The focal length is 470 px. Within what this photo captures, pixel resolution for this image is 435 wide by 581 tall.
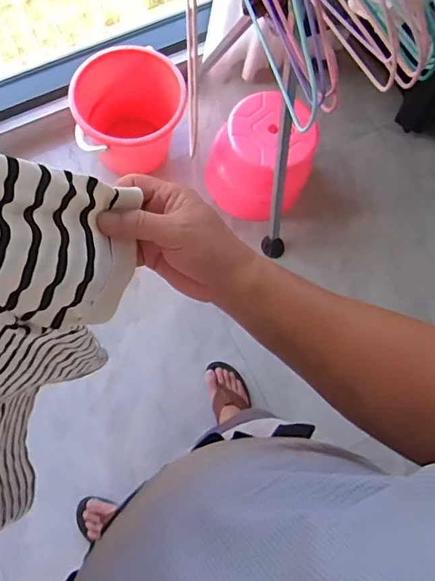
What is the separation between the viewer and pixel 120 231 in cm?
37.2

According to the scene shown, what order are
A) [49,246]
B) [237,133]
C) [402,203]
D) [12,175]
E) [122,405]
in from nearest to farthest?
[12,175] → [49,246] → [237,133] → [122,405] → [402,203]

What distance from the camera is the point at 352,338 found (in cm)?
39.1

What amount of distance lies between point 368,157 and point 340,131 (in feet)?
0.417

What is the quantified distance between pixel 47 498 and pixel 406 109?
167.7cm

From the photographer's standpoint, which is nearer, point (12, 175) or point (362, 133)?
point (12, 175)

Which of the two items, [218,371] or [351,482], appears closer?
[351,482]

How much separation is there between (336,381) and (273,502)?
0.114 m

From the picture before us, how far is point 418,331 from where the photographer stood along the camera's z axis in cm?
39.6

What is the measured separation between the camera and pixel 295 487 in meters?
0.341

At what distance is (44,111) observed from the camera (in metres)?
1.448

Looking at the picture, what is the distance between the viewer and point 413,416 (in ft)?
1.262

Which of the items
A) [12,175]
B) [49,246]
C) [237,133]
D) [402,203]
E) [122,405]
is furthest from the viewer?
[402,203]

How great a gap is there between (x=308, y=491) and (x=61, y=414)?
117.2 cm

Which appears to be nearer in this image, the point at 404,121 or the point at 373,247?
the point at 373,247

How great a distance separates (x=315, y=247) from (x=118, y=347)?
69.1cm

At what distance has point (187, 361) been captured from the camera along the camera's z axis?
148.0 cm

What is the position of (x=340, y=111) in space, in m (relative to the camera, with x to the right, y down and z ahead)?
(0.409, -0.615, 1.586)

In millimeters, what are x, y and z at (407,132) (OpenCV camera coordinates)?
(664, -570, 1700)

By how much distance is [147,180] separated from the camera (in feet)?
1.306

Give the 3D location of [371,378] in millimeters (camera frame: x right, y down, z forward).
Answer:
(114, 62, 389)

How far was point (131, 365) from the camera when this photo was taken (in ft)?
4.750

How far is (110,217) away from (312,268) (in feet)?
4.027
